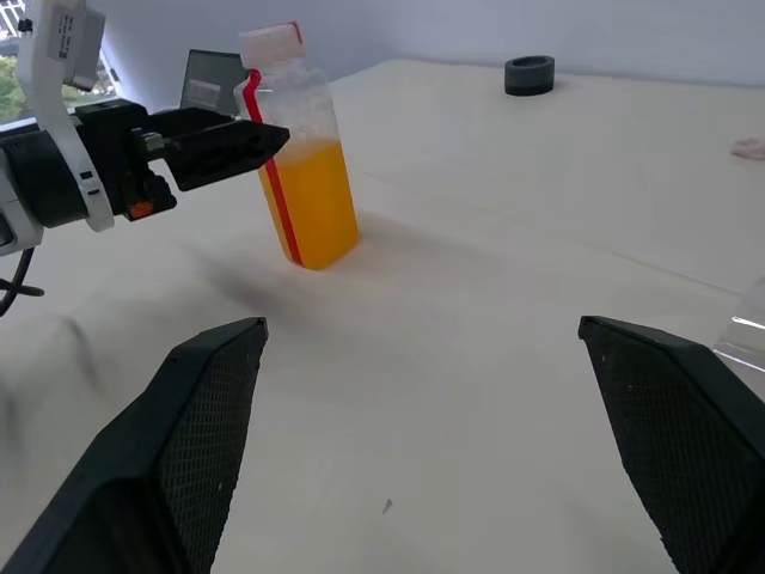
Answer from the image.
Distance of the bottle @ (285, 95) relative to the white cap @ (267, 47)? Roughly 32mm in a straight line.
Please, the length of the white cap @ (267, 47)? It's 40mm long.
Along the viewing direction, how far away is the bottle @ (285, 95)? Looks like 292mm.
